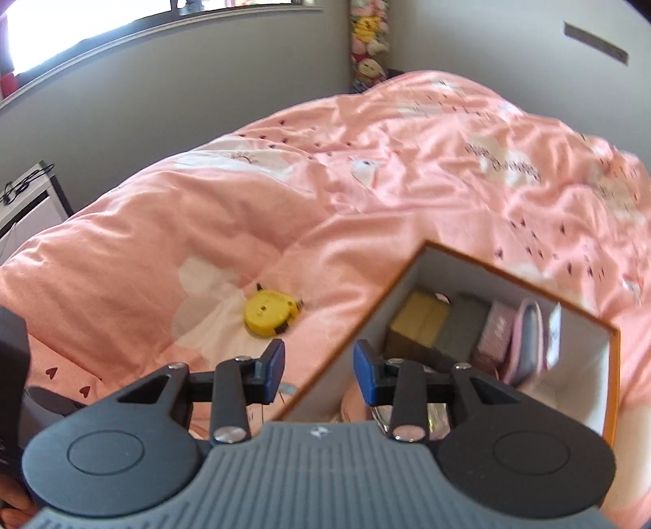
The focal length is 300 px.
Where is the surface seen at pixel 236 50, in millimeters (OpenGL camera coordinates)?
(-422, 1127, -1194)

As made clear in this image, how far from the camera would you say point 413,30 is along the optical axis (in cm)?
145.6

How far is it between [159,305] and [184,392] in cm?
24.4

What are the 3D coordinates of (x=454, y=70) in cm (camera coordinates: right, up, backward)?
(85.9, 129.6, -148.6)

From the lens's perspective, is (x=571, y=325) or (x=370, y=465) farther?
(x=571, y=325)

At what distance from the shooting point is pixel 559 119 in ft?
3.907

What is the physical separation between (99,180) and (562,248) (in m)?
1.585

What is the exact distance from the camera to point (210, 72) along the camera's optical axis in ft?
3.867

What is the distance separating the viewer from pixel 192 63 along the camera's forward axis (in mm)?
1087

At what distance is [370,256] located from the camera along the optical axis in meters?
0.340

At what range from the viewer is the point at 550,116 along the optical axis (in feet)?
4.030

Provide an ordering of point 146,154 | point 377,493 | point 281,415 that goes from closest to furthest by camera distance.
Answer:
point 377,493 < point 281,415 < point 146,154

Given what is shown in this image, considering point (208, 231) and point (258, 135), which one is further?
point (258, 135)

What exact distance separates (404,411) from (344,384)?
0.559 feet

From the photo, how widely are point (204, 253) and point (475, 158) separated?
1.612 ft

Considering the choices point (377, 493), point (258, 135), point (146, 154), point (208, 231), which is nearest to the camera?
point (377, 493)

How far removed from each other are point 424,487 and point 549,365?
0.196 m

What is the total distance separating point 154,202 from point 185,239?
6.0 cm

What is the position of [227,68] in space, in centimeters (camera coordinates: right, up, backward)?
(-46.2, 102.6, -122.9)

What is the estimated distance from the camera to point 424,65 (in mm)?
1599

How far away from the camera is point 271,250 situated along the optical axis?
15.17 inches

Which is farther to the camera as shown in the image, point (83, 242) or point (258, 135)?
point (258, 135)

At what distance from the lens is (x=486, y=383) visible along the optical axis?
7.4 centimetres
